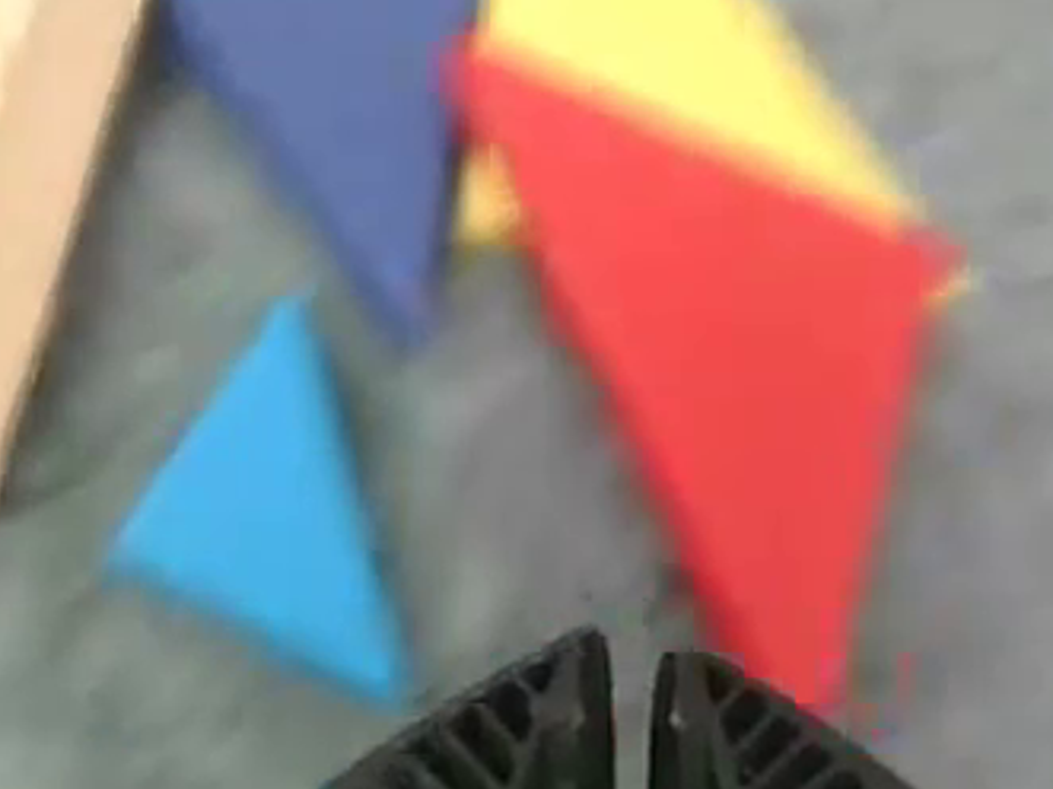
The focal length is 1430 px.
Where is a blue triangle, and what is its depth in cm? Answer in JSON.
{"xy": [322, 36], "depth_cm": 16.8}
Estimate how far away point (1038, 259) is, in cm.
20.8
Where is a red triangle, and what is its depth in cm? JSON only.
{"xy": [746, 319], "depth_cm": 17.7}
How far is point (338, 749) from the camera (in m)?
0.156
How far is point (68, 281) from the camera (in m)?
0.159
